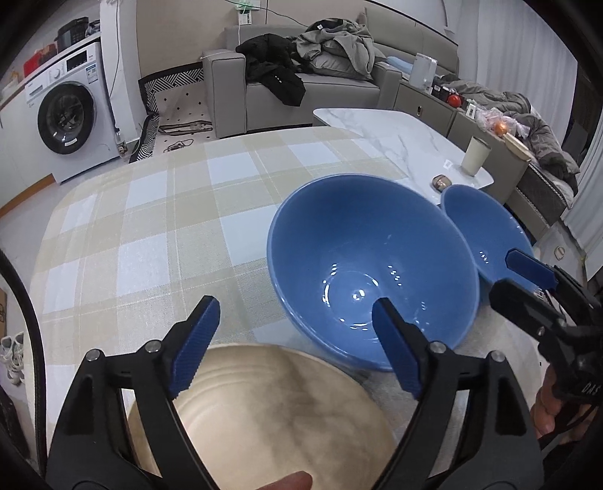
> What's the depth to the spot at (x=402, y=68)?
73.7 inches
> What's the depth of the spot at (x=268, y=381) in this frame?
7.0 inches
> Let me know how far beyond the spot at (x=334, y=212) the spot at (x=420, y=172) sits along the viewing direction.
13.4 inches
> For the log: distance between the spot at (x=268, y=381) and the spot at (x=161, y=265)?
7.7 inches
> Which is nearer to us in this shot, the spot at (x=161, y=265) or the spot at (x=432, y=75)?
the spot at (x=161, y=265)
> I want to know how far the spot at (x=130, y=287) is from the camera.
9.3 inches
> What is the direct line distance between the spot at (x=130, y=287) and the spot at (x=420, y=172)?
28.5 inches
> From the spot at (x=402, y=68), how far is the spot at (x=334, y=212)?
108.7 inches
